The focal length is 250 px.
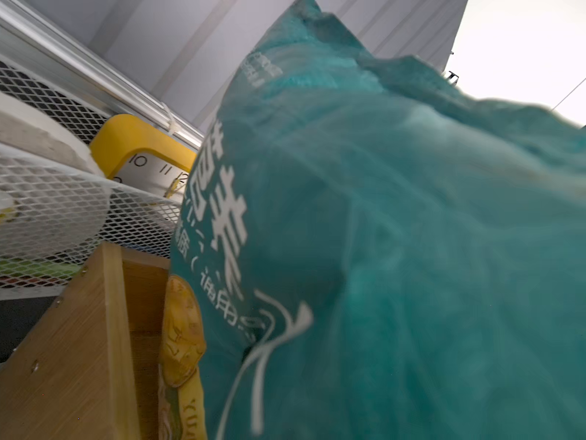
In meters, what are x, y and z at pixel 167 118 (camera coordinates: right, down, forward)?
(-0.144, -0.109, 0.270)

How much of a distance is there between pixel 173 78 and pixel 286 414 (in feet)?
1.028

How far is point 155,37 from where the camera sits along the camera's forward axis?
0.752 feet

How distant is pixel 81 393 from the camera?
112 millimetres

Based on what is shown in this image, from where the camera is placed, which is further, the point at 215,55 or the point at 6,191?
the point at 215,55

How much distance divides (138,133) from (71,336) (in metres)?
0.145

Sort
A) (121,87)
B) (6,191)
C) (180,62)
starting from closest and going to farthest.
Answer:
(6,191), (121,87), (180,62)

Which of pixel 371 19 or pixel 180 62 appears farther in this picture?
pixel 371 19

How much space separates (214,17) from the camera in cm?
25.5

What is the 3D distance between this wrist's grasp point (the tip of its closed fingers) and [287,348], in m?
0.029

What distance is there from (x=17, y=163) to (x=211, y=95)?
0.244 meters

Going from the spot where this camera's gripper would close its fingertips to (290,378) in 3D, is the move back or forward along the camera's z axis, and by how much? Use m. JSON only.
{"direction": "back", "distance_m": 0.027}

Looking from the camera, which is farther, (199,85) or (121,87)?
(199,85)

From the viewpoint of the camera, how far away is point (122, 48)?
8.53 inches

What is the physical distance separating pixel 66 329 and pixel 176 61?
0.834 feet

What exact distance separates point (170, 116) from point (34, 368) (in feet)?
0.808

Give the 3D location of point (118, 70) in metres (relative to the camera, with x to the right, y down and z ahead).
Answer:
(-0.174, -0.139, 0.228)

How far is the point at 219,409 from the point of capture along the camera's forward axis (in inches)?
3.56

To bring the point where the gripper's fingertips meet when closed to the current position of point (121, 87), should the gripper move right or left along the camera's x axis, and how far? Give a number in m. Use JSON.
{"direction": "left", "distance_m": 0.156}

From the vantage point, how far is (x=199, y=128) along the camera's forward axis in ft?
1.088

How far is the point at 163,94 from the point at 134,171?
0.401ft

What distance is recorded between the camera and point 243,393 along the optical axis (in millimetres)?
67

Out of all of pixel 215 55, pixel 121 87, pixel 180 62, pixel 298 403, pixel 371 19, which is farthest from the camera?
pixel 371 19

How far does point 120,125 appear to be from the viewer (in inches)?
7.33

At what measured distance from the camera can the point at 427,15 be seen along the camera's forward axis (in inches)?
20.36

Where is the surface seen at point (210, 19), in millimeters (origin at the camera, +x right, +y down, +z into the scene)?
(-88, -199, 253)

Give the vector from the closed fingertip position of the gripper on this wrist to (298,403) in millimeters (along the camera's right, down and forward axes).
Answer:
(10, -4, -29)
